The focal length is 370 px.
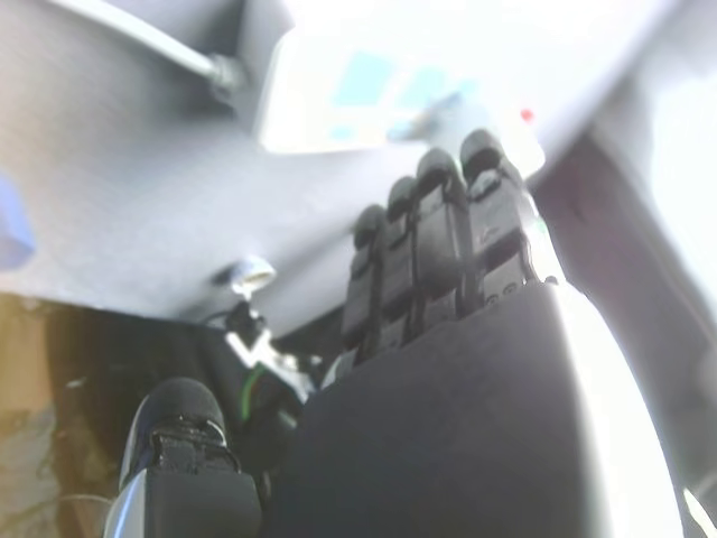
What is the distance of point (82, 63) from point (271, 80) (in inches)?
2.81

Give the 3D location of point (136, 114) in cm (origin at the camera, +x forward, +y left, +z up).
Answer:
(17.0, 11.5, 8.0)

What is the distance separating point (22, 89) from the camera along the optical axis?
0.134 meters

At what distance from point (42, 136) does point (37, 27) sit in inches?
1.99

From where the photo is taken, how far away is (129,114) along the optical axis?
0.168 m

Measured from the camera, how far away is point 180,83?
0.553ft

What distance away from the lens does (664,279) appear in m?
0.595

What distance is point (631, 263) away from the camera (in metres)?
0.628

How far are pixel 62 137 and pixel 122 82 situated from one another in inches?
1.50

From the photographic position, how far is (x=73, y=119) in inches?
6.13

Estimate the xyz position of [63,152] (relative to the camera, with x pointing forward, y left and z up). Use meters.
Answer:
(0.167, 0.148, 0.062)

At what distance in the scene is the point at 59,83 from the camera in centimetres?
14.0

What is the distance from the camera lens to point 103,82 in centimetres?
14.9

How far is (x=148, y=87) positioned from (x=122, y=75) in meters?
0.012

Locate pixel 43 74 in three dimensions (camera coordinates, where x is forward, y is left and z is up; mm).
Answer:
(134, 128, 80)

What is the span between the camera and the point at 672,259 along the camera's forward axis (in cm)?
57.8
